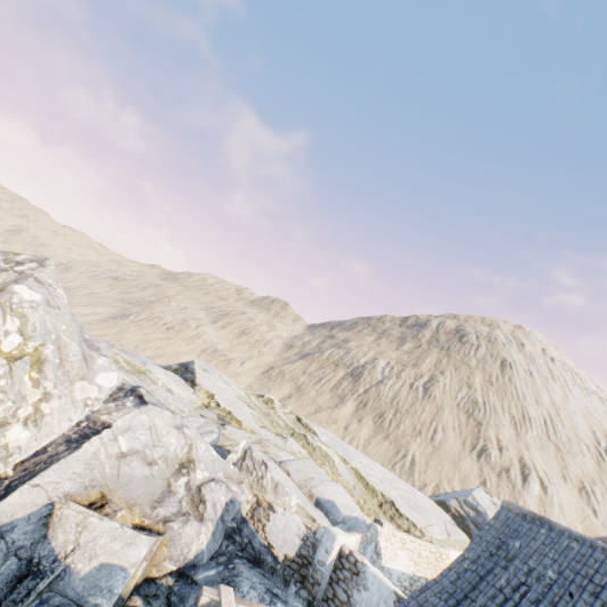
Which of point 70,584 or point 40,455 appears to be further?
point 40,455

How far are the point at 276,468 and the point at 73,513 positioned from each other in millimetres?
7715

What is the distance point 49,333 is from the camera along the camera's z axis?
1052cm

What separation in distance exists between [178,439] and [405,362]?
7159 cm

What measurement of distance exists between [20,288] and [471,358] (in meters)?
83.1

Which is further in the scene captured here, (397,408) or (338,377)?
(338,377)

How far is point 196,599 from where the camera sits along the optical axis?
8.54 metres

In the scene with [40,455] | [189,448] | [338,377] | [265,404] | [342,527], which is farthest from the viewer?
[338,377]

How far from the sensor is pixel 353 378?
71.8 metres

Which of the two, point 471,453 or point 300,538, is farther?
point 471,453

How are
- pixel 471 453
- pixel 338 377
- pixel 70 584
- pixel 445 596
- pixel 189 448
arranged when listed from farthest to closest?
pixel 338 377, pixel 471 453, pixel 189 448, pixel 70 584, pixel 445 596

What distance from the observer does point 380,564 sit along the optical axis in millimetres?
16136

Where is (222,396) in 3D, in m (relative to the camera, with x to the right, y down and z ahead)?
(-4.93, 5.75, 22.04)

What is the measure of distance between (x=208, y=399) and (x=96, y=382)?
11128 millimetres

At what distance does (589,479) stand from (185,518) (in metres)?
67.0

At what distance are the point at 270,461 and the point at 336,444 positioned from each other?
10343 millimetres

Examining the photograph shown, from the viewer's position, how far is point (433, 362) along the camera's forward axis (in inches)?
3068

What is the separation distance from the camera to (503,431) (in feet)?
196

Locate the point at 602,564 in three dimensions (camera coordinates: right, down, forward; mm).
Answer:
(5200, 4555, 6231)

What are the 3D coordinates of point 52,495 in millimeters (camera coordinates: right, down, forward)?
(-5996, 4626, 8525)

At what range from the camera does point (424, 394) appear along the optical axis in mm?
66608

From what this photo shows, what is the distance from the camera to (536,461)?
54.9 m

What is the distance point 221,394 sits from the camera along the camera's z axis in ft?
72.5
